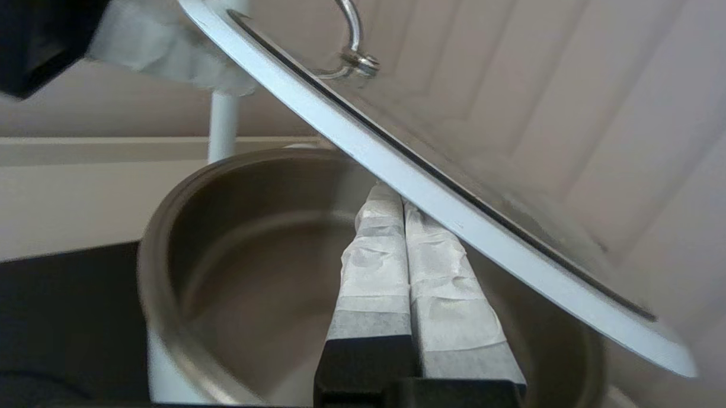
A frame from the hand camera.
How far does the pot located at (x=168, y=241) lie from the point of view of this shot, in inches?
Approximately 9.5 in.
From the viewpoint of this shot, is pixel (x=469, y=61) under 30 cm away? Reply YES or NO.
NO.
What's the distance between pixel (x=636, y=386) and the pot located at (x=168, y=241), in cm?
Approximately 41.6 cm.
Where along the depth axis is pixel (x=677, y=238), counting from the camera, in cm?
Approximately 31.5 cm.
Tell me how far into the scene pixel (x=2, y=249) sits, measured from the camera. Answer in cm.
Approximately 32.8 cm.
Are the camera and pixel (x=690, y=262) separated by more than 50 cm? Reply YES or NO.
NO.
